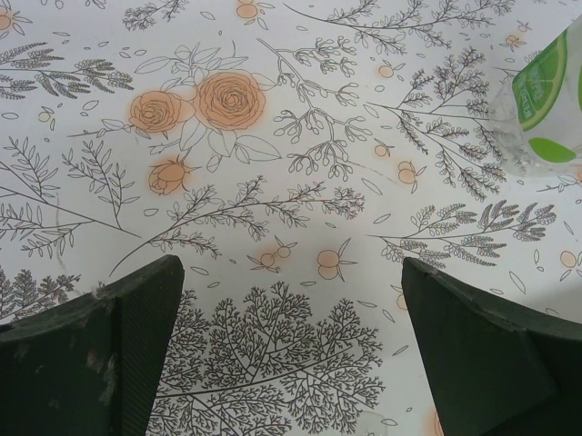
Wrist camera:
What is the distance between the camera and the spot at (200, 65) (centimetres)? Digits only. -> 20.6
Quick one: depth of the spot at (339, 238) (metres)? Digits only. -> 0.185
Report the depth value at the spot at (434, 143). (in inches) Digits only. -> 8.1
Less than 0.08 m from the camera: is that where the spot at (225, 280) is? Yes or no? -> no
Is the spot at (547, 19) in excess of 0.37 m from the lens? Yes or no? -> no
